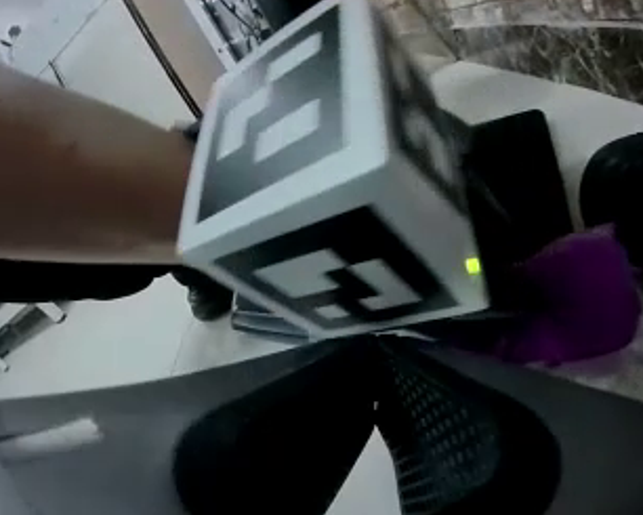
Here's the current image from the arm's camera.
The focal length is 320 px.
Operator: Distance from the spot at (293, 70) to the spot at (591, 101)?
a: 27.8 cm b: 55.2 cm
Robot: b
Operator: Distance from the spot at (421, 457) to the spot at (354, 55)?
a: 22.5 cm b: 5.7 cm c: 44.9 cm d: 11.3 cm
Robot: d
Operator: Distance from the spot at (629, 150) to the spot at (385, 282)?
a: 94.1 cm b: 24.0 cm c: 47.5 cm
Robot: b
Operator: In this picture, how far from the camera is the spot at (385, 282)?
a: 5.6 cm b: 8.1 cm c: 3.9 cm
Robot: b
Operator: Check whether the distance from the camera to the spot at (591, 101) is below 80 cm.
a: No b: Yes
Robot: b
